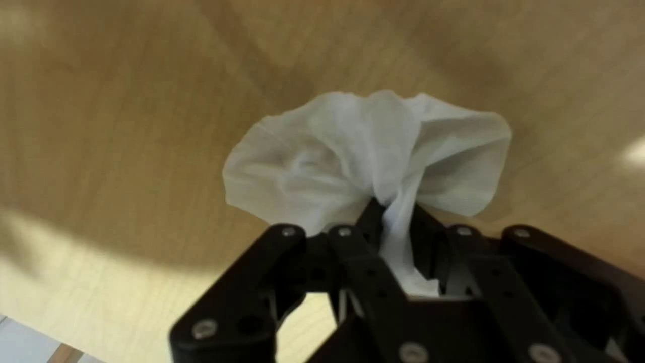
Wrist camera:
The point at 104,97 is 0 mm above the table.
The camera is 134 mm above the table.
